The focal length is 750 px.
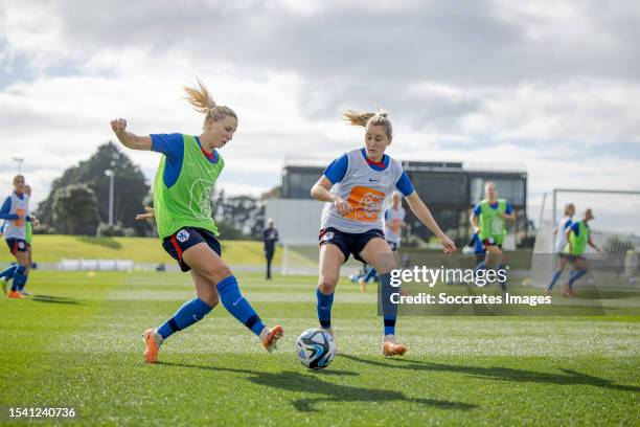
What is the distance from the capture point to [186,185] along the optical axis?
586 centimetres

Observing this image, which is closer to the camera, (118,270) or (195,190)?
(195,190)

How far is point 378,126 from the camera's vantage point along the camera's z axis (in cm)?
649

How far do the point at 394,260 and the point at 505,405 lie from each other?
2.47m

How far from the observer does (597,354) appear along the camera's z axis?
6.91 metres

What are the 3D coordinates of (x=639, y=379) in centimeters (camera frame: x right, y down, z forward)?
(235, 122, 550)

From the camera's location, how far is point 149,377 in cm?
514

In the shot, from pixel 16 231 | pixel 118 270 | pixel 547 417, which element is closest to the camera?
pixel 547 417

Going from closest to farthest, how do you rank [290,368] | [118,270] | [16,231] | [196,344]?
1. [290,368]
2. [196,344]
3. [16,231]
4. [118,270]

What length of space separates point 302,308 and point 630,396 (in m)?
8.37

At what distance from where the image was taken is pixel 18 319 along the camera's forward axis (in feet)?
31.3

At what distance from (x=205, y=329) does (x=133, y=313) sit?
254cm

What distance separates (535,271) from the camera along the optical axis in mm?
21094

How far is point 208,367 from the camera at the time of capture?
18.6 feet

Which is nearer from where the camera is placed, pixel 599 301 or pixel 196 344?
pixel 196 344

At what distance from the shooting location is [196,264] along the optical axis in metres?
5.78

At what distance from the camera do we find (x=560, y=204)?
21.1 meters

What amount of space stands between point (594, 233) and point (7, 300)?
15.3 m

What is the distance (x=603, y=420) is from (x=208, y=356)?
339cm

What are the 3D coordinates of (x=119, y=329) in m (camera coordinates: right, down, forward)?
(-2.32, 1.34, 8.65)

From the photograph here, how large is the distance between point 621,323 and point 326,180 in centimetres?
604

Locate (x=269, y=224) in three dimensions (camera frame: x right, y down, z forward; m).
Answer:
(-1.83, 0.40, 26.94)

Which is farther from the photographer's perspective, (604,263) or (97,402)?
(604,263)
